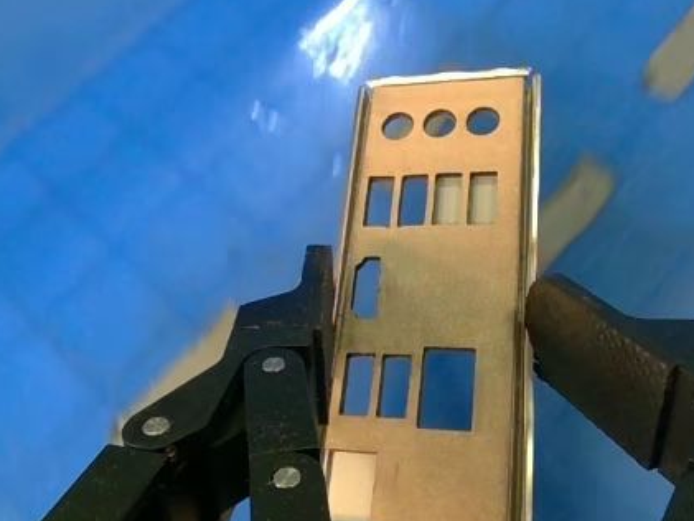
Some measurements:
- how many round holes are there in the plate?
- three round holes
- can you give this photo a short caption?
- a robot gripper holding up a metal panel full of cutouts.
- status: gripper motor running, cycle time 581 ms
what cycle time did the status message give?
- the cycle time was 581 ms.
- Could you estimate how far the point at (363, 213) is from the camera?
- Roughly 17.6 centimetres.
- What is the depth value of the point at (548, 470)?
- Roughly 18.4 centimetres.
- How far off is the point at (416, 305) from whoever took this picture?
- Roughly 16.2 centimetres.
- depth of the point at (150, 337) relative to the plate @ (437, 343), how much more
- Roughly 6.2 centimetres.
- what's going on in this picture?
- a black gripper is holding a thin tan metal plate with round and rectangular cutouts over a shiny blue surface.
